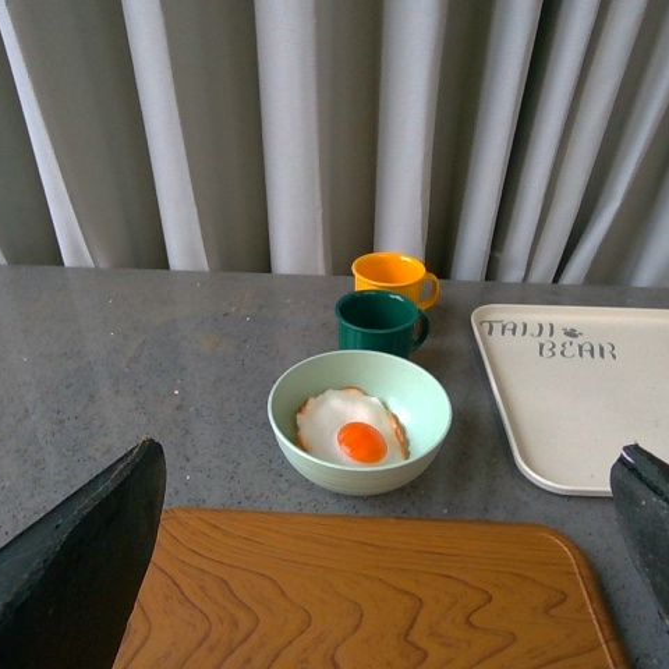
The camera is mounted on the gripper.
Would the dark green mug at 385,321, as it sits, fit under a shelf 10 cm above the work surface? yes
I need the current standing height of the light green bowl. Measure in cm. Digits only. 5.2
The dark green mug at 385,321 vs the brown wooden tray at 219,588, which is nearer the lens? brown wooden tray
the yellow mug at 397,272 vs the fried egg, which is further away yellow mug
